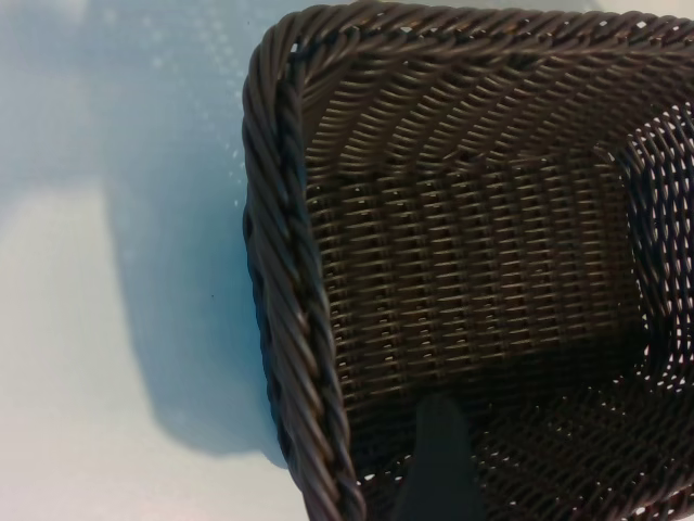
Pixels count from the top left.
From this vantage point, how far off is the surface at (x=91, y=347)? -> 16.1 cm
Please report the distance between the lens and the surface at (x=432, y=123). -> 18.2 cm
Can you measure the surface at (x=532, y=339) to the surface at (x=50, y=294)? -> 16.8 cm
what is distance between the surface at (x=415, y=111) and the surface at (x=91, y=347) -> 11.8 cm
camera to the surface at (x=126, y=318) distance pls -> 16.6 cm
